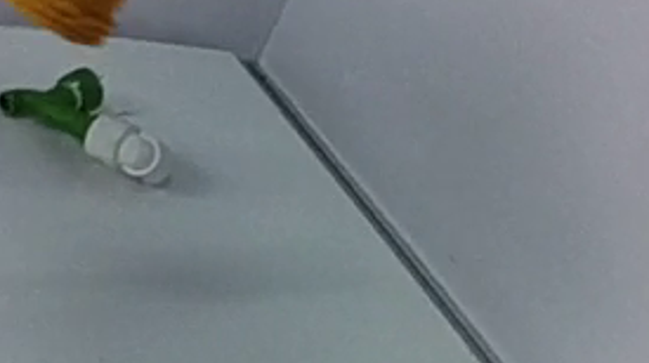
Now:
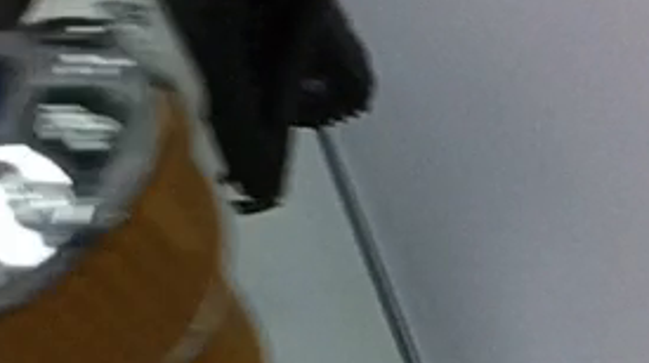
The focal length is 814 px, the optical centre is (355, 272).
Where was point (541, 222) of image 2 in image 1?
[539, 159]
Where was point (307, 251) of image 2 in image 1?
[332, 253]
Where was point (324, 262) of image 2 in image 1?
[350, 260]
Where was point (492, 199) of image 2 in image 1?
[490, 158]
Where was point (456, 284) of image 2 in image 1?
[485, 248]
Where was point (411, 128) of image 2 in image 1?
[403, 128]
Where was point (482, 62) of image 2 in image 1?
[443, 44]
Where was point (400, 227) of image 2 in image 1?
[421, 219]
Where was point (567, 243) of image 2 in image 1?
[568, 168]
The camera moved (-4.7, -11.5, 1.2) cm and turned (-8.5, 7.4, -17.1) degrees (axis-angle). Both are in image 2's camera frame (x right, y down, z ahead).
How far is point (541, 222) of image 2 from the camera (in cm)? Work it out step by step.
In image 1: (539, 159)
Lens distortion: small
Without the rotation = (539, 159) rotated by (8.5, -7.4, 17.1) degrees = (479, 83)
Shift in y = 83 - 222 = -139 px
Pixels from centre = 83 - 272 = -189 px
Depth = (focal length * move down - pixels from centre * move ahead) / shift = (814 * (-11.5) - (-189) * 1.2) / (-139) = (-9361 - (-226.8)) / (-139) = -9134.2 / (-139) = 65.7 cm
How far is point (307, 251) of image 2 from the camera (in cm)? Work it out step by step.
In image 1: (332, 253)
Lens distortion: small
Without the rotation = (332, 253) rotated by (8.5, -7.4, 17.1) degrees = (251, 110)
Shift in y = 110 - 251 = -141 px
Pixels from centre = 110 - 272 = -162 px
Depth = (focal length * move down - pixels from centre * move ahead) / shift = (814 * (-11.5) - (-162) * 1.2) / (-141) = (-9361 - (-194.4)) / (-141) = -9166.6 / (-141) = 65.0 cm
